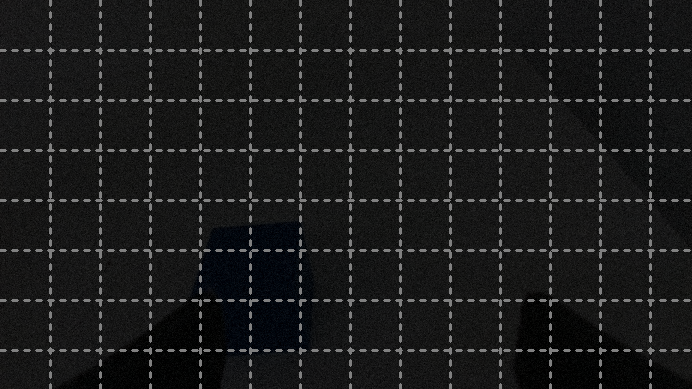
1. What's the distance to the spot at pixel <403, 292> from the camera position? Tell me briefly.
Looks like 11.7 inches.
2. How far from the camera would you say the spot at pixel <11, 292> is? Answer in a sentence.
That's 13.0 inches.
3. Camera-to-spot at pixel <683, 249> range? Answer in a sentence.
The camera is 11.8 inches from the spot at pixel <683, 249>.
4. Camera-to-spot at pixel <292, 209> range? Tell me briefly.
Maybe 14.6 inches.
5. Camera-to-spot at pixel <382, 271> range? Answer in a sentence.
The camera is 12.3 inches from the spot at pixel <382, 271>.
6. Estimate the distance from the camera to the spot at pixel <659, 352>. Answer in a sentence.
Its depth is about 9.8 inches.
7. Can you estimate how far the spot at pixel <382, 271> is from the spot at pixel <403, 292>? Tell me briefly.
Close to 0.9 inches.
